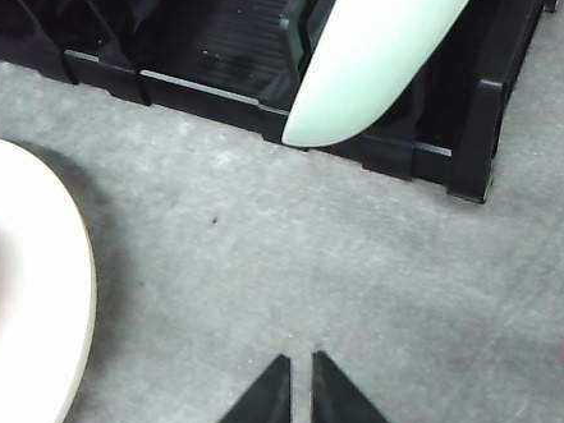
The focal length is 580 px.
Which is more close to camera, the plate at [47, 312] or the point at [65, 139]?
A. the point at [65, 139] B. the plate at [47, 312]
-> B. the plate at [47, 312]
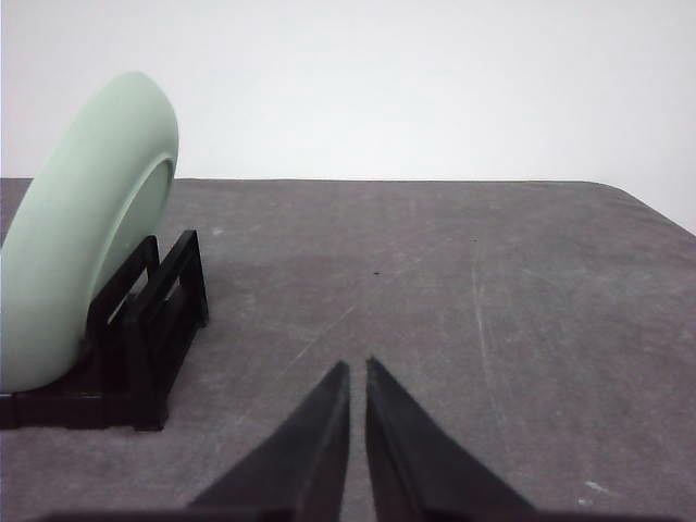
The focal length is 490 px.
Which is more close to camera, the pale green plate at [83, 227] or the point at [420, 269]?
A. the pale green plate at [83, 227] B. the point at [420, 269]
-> A. the pale green plate at [83, 227]
